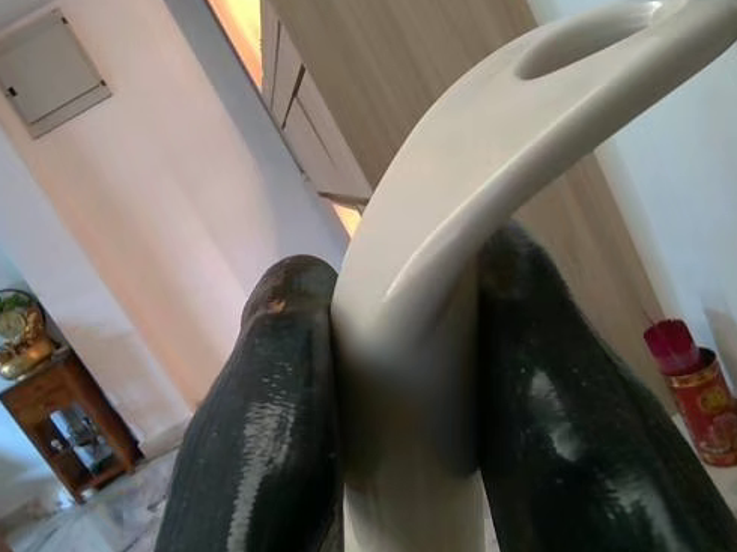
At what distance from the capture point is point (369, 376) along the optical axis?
0.07 meters

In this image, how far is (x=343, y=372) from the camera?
0.242 feet

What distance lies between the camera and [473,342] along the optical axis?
0.07 metres

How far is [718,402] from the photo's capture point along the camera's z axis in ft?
3.81

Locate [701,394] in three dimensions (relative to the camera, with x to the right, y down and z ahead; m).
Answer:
(0.625, 0.224, 1.157)

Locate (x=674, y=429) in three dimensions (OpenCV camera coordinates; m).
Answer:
(0.037, 0.019, 0.075)

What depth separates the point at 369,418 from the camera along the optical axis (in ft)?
0.24

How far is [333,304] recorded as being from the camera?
7.9 centimetres

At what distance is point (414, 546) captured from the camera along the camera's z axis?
0.09 m

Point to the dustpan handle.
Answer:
(461, 241)

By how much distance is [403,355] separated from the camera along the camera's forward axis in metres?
0.07
